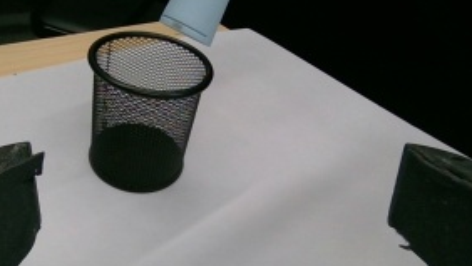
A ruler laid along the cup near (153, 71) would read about 12.8 cm.
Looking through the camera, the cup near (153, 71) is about 31.2 cm away.
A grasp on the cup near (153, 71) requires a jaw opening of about 7.5 cm.
